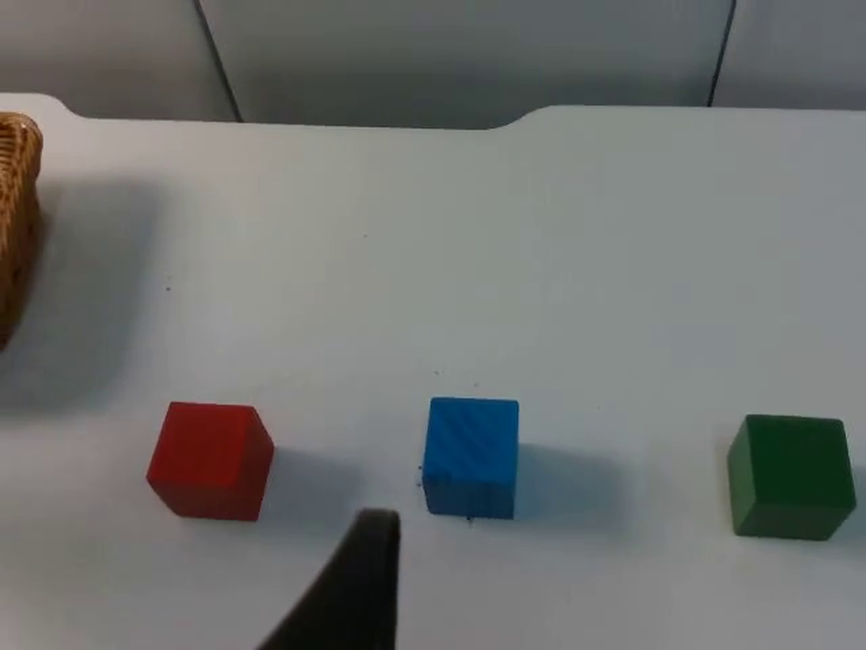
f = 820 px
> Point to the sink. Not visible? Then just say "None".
None
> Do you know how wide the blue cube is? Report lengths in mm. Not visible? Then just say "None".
49 millimetres
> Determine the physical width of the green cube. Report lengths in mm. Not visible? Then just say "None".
63 millimetres
